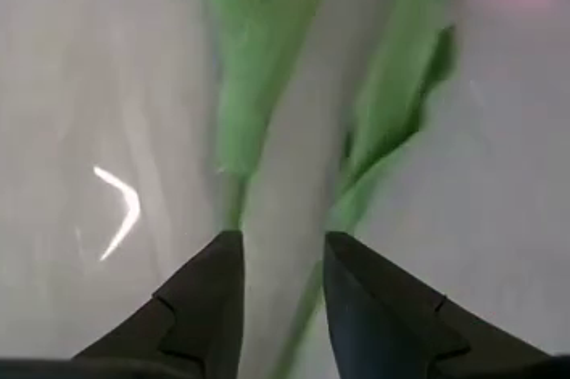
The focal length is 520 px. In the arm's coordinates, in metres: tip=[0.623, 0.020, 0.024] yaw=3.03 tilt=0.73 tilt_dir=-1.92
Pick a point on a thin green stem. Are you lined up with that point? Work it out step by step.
Thin green stem: pixel (279, 373)
Going straight down, the gripper lands at: (258, 279)
Error right in the image ≈ 0.006 m
Error up in the image ≈ -0.023 m
Image right, in the arm's axes = (cos(yaw), sin(yaw)) = (cos(3.03), sin(3.03)) = (-0.994, 0.111)
Image up, in the arm's axes = (-sin(yaw), cos(yaw)) = (-0.111, -0.994)
Move = error right × image right + error up × image up = 0.006 × (-0.994, 0.111) + (-0.023) × (-0.111, -0.994) = (-0.003, 0.024) m
Goal = tip + move = (0.623, 0.020) + (-0.003, 0.024) = (0.620, 0.044) m
Length of the move = √((-0.003)² + 0.024²) = 0.024 m
Lined up (within 0.02 m)? 0.024 ≥ 0.02, so no
